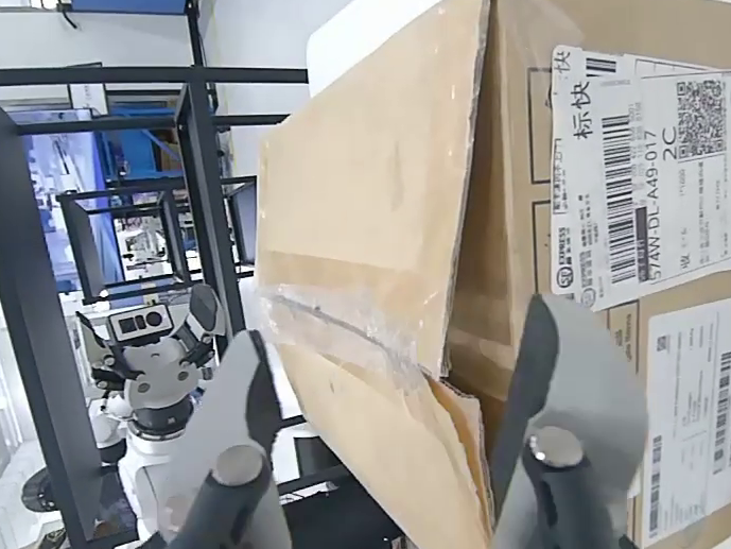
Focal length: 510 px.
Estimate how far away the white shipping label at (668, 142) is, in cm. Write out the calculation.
True span ≈ 8.3 cm
Edge pixels: (668, 62), (668, 288)
Apparent span = 288 − 62 = 226 px
Depth = focal length × true span / apparent span = 510 × 8.3 / 226 = 18.7 cm
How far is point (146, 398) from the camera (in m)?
0.497
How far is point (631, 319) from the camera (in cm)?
19.1
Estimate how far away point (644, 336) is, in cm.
19.6
